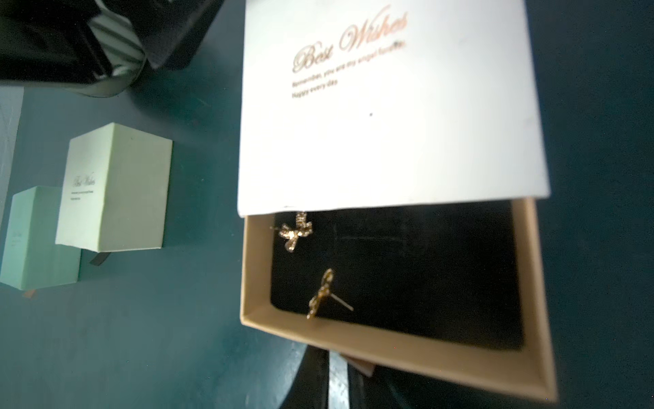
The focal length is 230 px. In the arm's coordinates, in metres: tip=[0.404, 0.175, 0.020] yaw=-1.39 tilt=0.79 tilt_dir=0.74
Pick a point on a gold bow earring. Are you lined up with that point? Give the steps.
Gold bow earring: at (325, 293)
Going straight down, the gripper lands at: (340, 334)
Error right in the picture ~ -0.010 m
Error up in the picture ~ 0.013 m
Picture right, in the arm's axes = (cos(yaw), sin(yaw)) = (cos(-1.39), sin(-1.39)) = (0.180, -0.984)
Picture up, in the arm's axes = (-sin(yaw), cos(yaw)) = (0.984, 0.180)
Move = error right * picture right + error up * picture up = -0.010 * (0.180, -0.984) + 0.013 * (0.984, 0.180) = (0.011, 0.012) m
Goal = tip + move = (0.404, 0.175) + (0.011, 0.012) = (0.415, 0.187) m
Distance to move = sqrt(0.011**2 + 0.012**2) = 0.016 m
Lined up (within 0.02 m)? 0.016 < 0.02, so yes
